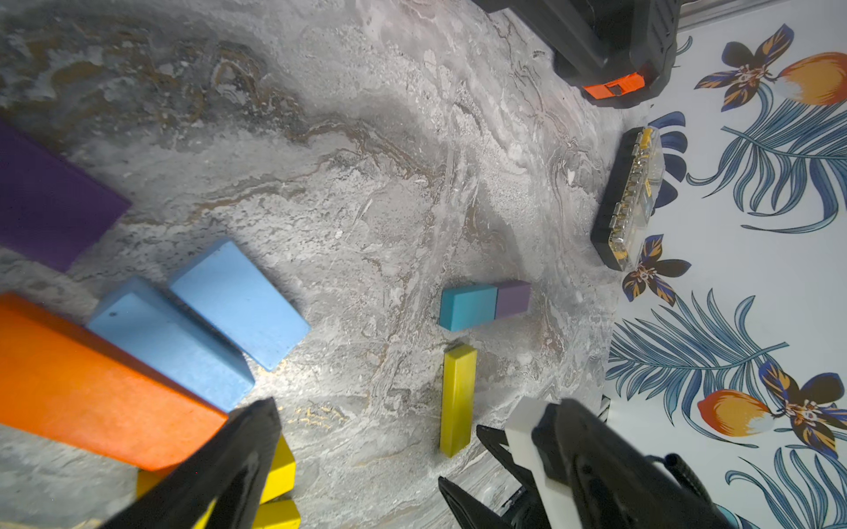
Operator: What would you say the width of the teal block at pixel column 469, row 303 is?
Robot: Around 0.034 meters.
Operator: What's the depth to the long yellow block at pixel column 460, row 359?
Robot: Around 0.251 meters.
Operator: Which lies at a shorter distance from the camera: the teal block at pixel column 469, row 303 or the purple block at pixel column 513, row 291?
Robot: The teal block.
